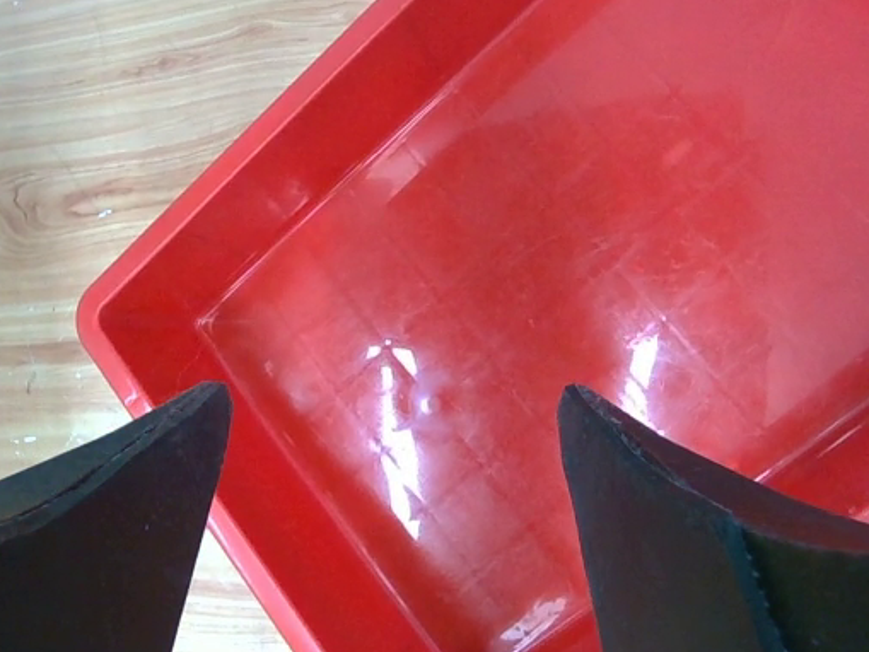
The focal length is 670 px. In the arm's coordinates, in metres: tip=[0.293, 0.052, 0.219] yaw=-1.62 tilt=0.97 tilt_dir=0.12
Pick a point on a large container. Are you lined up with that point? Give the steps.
Large container: at (642, 154)
Spot straight below the gripper: (501, 380)
Offset right in the picture ≈ 0.073 m
Offset up in the picture ≈ 0.113 m
Picture right, in the arm's axes = (cos(yaw), sin(yaw)) = (cos(-1.62), sin(-1.62)) = (-0.049, -0.999)
Picture up, in the arm's axes = (-sin(yaw), cos(yaw)) = (0.999, -0.049)
Move = offset right · picture right + offset up · picture up = 0.073 · (-0.049, -0.999) + 0.113 · (0.999, -0.049) = (0.109, -0.078) m
Target = tip + move = (0.293, 0.052) + (0.109, -0.078) = (0.402, -0.026) m
Length of the move = √(0.109² + (-0.078)²) = 0.134 m
Lined up (within 0.02 m)? 0.134 ≥ 0.02, so no
